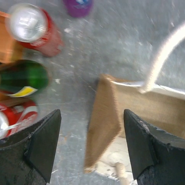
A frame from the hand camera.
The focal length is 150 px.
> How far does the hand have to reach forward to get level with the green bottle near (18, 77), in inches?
2.7in more.
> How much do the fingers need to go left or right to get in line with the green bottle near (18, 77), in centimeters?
10.1cm left to line up with the green bottle near (18, 77).
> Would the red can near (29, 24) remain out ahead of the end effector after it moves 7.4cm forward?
Yes.
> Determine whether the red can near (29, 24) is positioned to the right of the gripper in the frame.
No.
